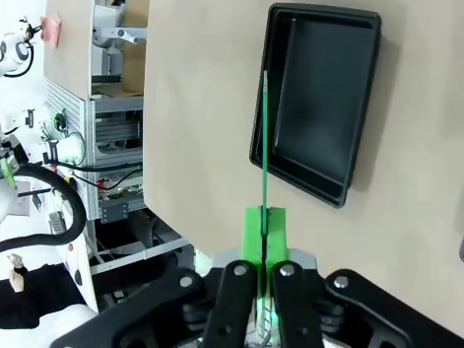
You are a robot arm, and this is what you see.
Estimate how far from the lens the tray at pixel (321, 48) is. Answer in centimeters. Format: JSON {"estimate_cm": 36.7}
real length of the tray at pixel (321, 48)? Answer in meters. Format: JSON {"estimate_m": 0.189}
